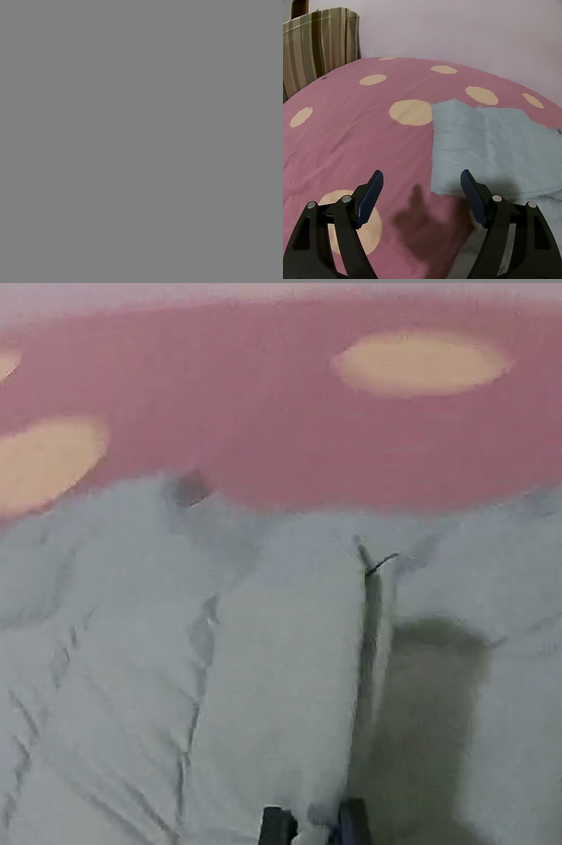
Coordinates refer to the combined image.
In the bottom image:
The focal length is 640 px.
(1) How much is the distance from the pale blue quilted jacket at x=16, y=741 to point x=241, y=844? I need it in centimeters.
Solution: Close to 8.9 centimeters.
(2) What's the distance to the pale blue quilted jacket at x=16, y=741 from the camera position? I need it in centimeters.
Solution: Close to 19.7 centimeters.
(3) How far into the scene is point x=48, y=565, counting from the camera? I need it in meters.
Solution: It's 0.271 meters away.
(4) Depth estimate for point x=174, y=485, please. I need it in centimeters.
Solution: 30.3 centimeters or so.
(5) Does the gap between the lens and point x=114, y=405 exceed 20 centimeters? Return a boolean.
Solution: true
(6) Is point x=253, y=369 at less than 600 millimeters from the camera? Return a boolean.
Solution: true
